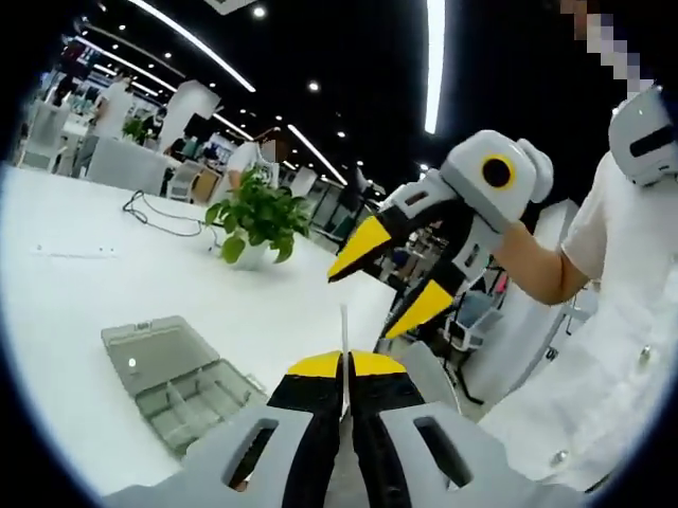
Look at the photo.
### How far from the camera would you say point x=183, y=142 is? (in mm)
roughly 2571 mm

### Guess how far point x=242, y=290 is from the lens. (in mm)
roughly 562 mm

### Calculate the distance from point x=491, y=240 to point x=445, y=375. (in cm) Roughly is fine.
roughly 27 cm

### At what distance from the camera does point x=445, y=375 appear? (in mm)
roughly 306 mm

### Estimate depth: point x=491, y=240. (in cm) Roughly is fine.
roughly 15 cm

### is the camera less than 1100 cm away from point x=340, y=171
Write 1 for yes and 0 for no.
1

